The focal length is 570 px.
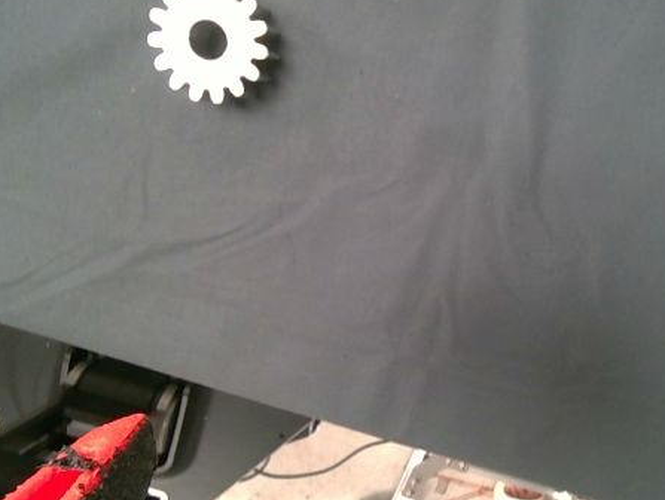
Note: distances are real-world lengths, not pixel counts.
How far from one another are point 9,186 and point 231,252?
0.368 feet

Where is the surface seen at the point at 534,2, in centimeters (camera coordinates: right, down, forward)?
(9.6, -11.7, 26.7)

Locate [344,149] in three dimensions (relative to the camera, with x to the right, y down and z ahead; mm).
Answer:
(6, -50, 288)

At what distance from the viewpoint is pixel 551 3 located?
266 mm

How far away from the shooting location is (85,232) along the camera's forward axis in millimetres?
302

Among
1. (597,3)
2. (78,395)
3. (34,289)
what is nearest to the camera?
(597,3)

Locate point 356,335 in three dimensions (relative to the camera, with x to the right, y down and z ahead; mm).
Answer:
(13, 46, 308)

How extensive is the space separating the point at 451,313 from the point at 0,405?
3.286 feet

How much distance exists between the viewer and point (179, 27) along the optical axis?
26.1 centimetres

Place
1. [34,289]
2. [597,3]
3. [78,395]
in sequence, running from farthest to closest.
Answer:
[78,395], [34,289], [597,3]

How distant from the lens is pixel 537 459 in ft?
1.044

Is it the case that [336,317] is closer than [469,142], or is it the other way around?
[469,142]

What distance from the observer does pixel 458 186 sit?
0.953ft

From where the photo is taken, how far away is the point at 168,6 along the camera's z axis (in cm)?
25.9

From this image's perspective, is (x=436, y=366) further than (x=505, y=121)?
Yes

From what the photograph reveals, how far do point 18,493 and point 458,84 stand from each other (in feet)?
0.833

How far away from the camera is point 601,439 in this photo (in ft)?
1.033

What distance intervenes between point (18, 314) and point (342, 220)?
0.177 m

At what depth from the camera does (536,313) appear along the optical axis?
0.303 metres

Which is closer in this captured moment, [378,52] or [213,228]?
[378,52]

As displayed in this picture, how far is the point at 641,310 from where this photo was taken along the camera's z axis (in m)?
0.300

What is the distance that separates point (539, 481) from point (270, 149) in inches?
9.56

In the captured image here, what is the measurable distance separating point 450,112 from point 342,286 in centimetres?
10.4
